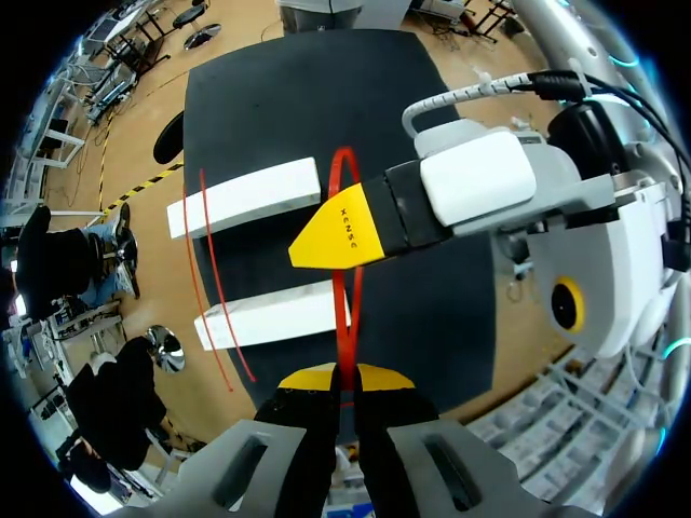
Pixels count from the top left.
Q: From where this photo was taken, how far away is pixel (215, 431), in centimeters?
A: 128 centimeters
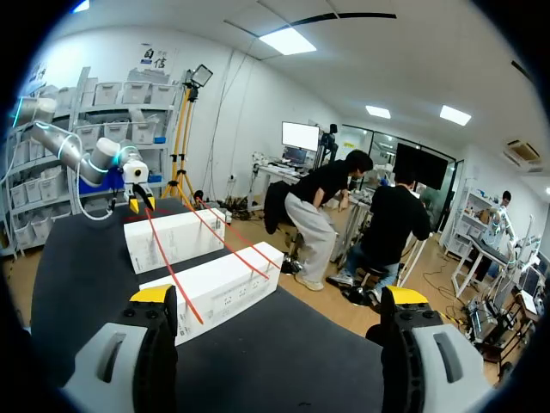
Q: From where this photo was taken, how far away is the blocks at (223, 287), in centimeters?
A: 26 centimeters
